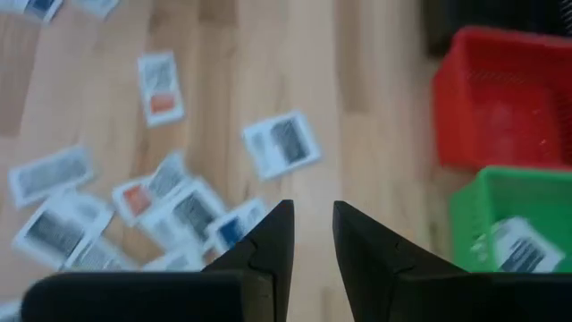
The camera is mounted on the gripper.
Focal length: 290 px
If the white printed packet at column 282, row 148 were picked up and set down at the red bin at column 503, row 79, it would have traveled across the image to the right.
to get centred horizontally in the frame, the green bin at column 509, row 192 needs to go left.
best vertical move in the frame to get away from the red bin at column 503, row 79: down
